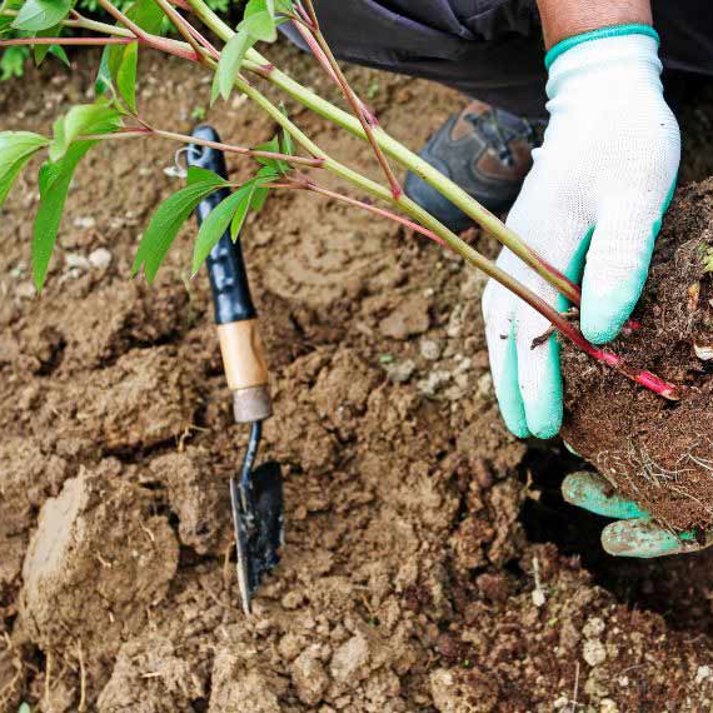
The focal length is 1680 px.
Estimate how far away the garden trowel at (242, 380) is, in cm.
114.7
